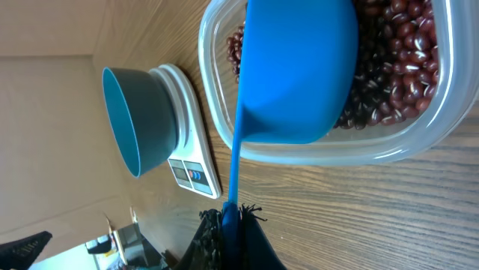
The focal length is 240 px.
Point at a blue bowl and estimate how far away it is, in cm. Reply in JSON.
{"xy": [137, 97], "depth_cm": 30.2}
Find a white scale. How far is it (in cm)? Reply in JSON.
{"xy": [190, 161], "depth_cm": 39.1}
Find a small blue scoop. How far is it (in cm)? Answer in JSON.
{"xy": [300, 53], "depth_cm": 10.8}
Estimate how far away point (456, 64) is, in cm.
7.6
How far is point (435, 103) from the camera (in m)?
0.08
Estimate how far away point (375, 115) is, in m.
0.12
